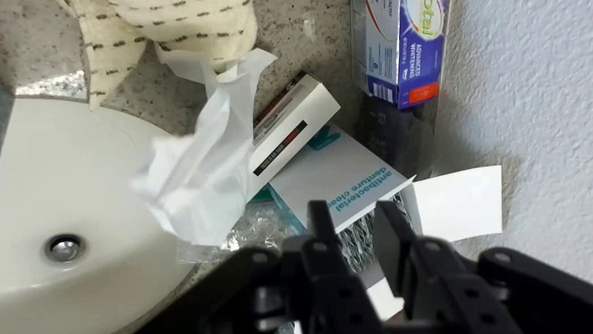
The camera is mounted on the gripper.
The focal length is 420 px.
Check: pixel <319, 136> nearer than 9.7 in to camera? no
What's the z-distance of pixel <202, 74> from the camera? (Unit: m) 0.38 m
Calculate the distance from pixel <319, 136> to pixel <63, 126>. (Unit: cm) 27 cm
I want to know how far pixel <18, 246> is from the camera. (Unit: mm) 538 mm
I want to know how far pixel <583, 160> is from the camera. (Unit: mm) 329 mm
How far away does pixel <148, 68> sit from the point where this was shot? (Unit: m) 0.37 m
